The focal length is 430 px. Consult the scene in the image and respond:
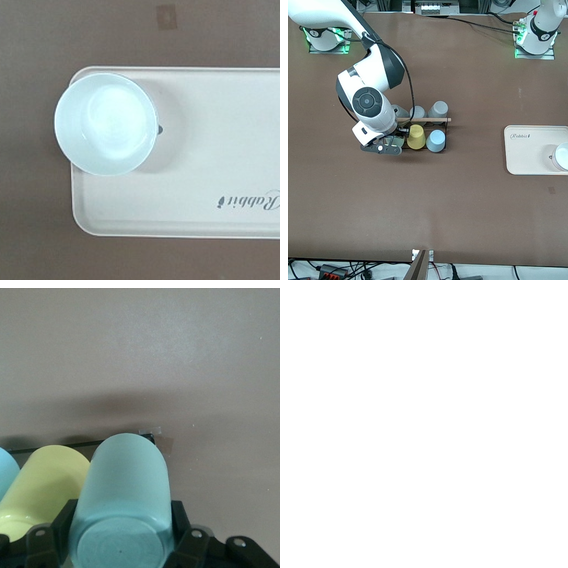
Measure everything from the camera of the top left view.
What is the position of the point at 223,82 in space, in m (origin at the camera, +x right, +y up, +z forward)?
(0.105, 0.072, 0.525)

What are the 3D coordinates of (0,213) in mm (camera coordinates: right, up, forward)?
(-186, -100, 597)

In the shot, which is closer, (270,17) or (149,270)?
(270,17)

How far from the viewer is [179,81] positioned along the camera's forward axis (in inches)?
21.00

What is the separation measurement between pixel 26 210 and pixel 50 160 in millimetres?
78

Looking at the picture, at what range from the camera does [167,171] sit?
55.2 cm

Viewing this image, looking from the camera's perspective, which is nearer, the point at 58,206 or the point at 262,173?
the point at 262,173

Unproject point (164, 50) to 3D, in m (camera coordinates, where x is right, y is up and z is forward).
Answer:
(0.032, 0.111, 0.533)

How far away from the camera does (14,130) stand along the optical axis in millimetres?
578

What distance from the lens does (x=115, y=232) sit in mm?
574

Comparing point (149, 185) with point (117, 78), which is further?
point (149, 185)

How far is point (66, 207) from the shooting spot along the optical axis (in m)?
0.581

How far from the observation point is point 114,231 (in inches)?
22.61

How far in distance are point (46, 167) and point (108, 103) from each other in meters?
0.126

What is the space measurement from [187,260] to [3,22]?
38.8 cm

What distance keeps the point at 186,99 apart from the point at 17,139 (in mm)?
227

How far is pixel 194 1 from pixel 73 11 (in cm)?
15.0

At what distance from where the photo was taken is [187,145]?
54.3cm

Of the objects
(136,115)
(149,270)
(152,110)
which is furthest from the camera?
(149,270)

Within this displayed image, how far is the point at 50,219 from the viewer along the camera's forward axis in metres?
0.587

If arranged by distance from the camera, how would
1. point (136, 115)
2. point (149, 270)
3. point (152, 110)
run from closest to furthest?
point (152, 110), point (136, 115), point (149, 270)

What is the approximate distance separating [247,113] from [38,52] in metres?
0.275

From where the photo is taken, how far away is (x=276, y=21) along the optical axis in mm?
506
